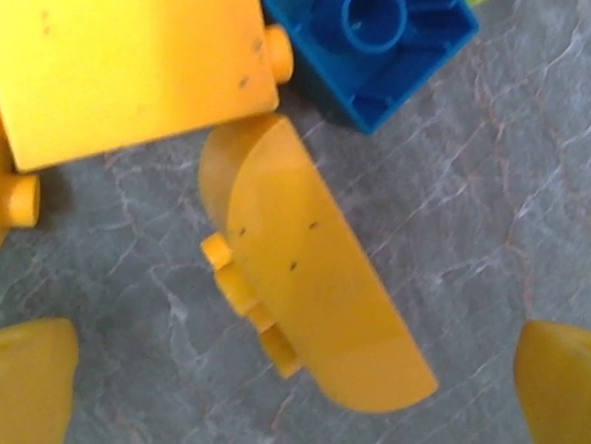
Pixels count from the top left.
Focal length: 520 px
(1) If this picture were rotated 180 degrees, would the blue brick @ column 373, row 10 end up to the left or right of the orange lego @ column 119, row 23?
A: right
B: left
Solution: B
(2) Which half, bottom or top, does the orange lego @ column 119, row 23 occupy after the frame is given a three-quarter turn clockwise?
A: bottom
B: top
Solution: A
